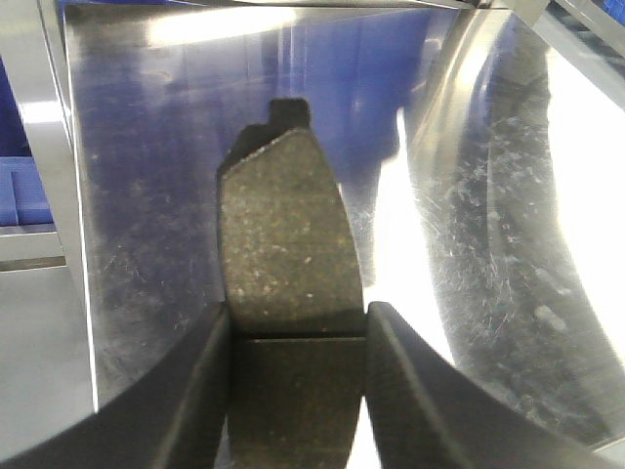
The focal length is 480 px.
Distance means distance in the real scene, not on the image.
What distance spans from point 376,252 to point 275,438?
0.861 feet

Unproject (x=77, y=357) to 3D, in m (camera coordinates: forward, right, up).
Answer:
(1.147, -0.527, -0.340)

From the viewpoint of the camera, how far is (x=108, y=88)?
440 mm

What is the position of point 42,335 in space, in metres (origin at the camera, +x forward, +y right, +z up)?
(1.165, -0.619, -0.294)

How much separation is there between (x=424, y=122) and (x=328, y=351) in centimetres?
41.7

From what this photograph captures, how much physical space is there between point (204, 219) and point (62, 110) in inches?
13.46

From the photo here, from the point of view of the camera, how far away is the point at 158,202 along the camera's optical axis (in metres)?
0.366

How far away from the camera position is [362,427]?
27.8 cm

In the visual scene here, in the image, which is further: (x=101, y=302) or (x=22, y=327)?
(x=22, y=327)

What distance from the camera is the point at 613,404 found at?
324mm

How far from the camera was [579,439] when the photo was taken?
0.995ft

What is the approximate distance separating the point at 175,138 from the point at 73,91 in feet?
0.344

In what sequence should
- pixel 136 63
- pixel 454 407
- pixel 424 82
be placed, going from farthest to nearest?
1. pixel 424 82
2. pixel 136 63
3. pixel 454 407

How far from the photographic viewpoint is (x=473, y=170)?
0.458 meters

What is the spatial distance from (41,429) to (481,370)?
104.0cm

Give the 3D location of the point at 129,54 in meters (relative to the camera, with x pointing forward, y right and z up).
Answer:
(0.478, -0.169, 0.157)

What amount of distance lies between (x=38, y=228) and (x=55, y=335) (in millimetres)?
458

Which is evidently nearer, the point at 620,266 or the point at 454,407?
the point at 454,407

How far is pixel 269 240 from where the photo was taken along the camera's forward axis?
0.367 ft

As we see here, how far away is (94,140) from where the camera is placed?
396 mm

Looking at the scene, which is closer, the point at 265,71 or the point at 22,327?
the point at 265,71

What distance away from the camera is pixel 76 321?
3.886 feet

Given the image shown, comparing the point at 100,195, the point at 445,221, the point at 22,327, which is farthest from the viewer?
the point at 22,327
